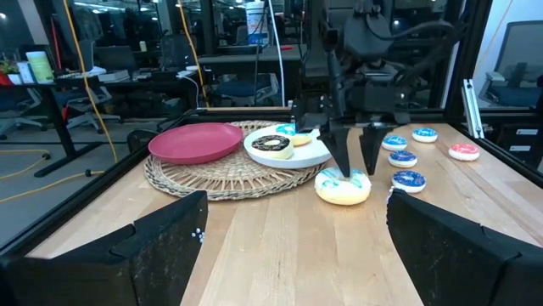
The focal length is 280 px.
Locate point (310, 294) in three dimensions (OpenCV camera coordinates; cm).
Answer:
(3.6, 13.7, 27.0)

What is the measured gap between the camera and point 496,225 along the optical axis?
348 millimetres

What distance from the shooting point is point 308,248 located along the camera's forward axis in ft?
1.07

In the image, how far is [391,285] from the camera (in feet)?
0.91

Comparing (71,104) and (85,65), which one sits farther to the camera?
(71,104)

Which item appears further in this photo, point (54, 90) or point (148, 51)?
point (148, 51)

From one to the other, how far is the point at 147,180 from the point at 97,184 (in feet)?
0.26

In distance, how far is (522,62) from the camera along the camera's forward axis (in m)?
1.58

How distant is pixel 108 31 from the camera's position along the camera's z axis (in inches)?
111.67

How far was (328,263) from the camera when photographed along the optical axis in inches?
11.97

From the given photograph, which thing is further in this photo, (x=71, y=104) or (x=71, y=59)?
(x=71, y=104)

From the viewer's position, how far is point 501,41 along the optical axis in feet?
5.17

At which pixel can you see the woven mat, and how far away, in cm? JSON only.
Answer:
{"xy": [221, 173], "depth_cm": 49.4}

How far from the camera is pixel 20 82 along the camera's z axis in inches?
63.90

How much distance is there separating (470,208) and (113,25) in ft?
11.31

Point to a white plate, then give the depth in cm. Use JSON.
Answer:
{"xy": [305, 155], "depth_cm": 50.6}

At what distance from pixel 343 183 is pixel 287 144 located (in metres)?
0.15

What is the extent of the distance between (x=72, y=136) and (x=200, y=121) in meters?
2.16

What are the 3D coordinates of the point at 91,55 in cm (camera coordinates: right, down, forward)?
(-118.5, -65.0, 176.3)

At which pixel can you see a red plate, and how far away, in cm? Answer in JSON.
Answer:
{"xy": [196, 141], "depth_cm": 62.0}

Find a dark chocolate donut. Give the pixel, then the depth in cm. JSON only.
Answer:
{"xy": [271, 144], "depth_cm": 53.2}
